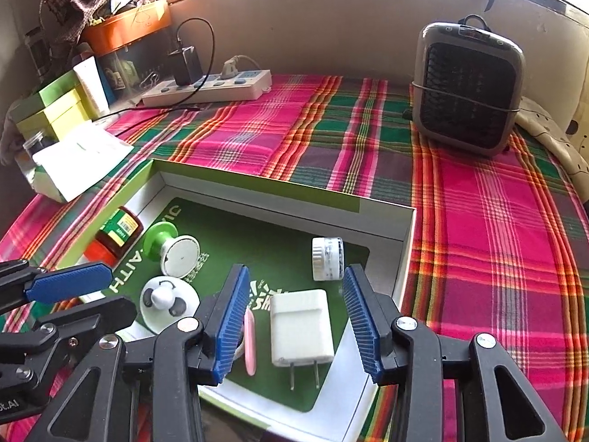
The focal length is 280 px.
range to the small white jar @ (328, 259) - 16 cm
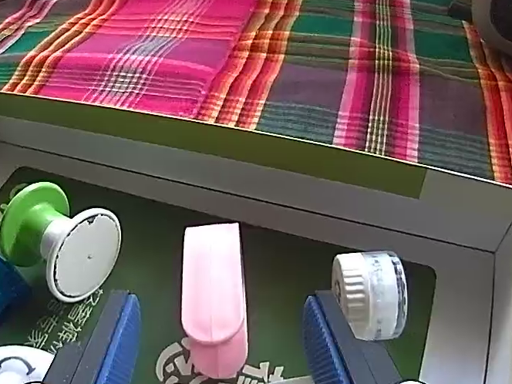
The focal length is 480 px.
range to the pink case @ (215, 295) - 13 cm
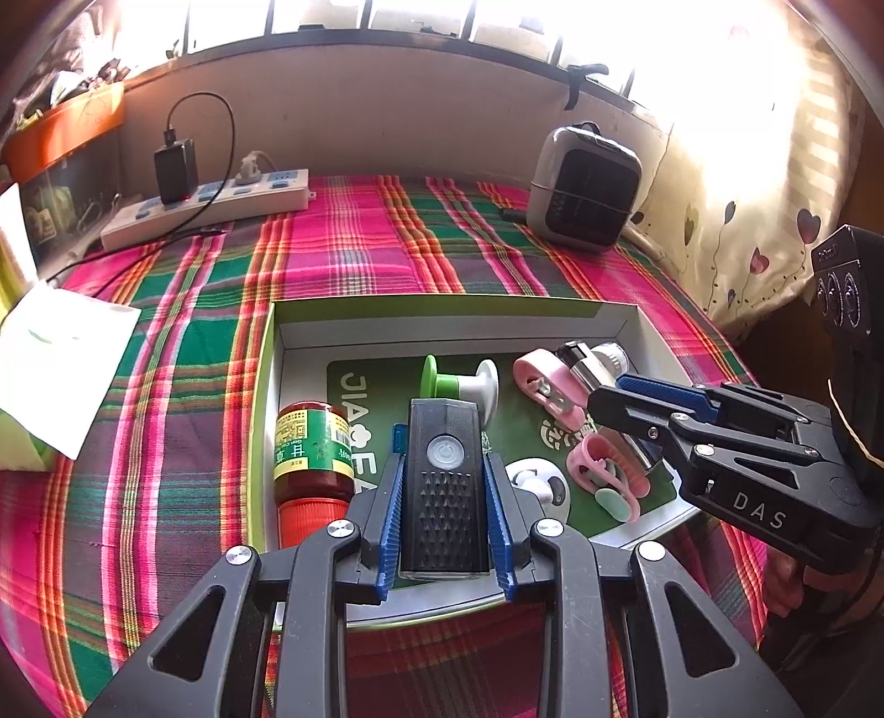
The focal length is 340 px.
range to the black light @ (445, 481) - 11 cm
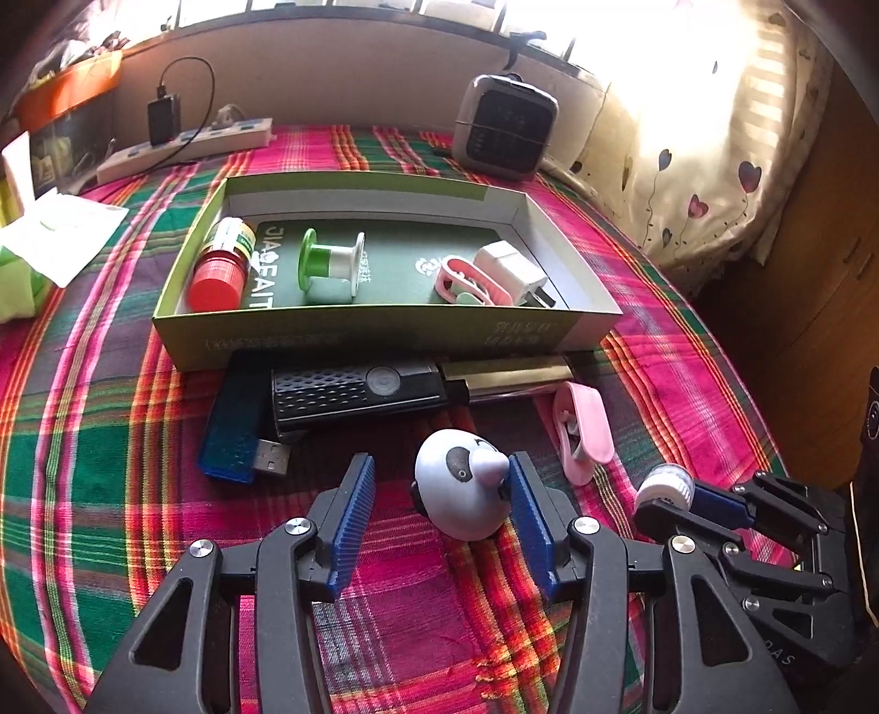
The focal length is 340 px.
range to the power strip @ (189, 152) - 26 cm
